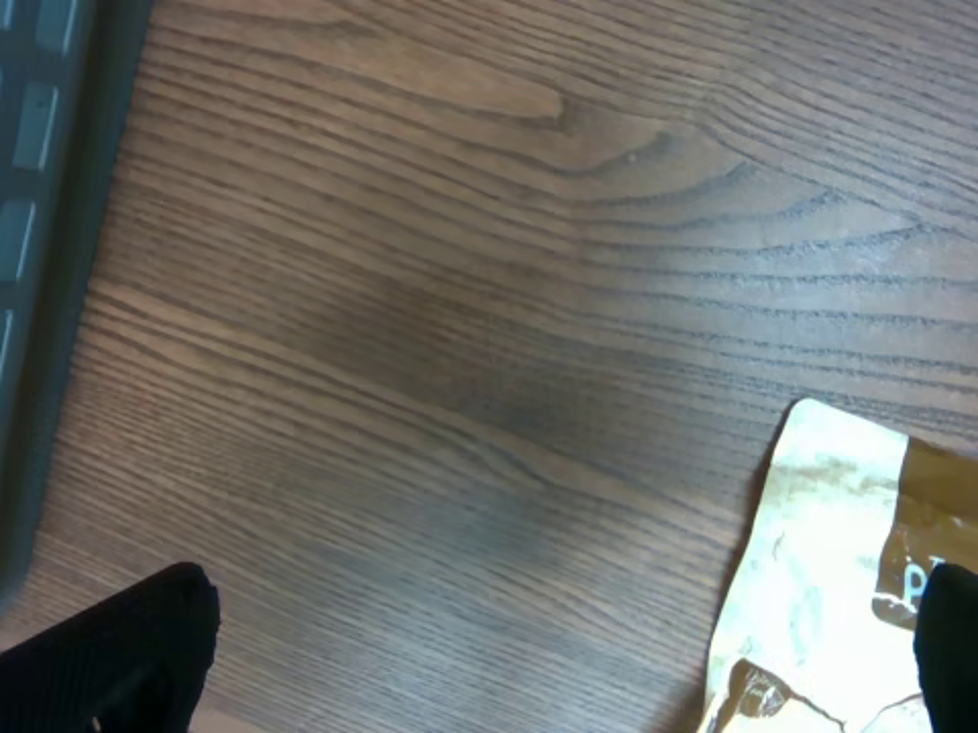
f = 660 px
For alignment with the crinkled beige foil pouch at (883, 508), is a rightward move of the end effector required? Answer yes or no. yes
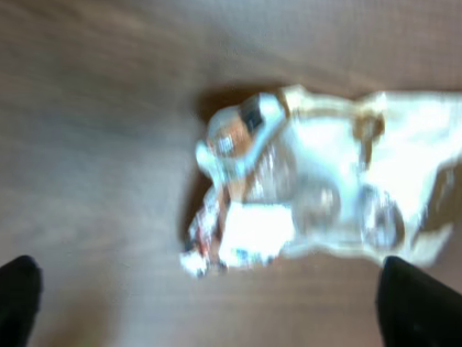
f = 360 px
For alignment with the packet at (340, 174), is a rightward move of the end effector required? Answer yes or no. yes
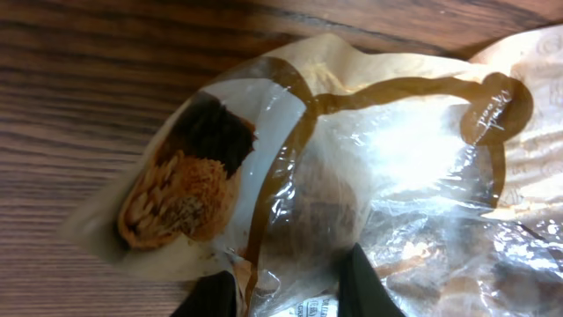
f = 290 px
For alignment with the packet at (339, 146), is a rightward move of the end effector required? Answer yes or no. yes
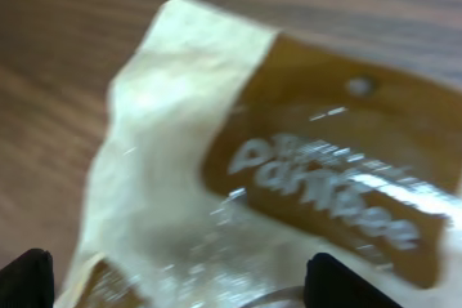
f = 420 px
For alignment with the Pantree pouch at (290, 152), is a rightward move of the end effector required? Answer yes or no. yes
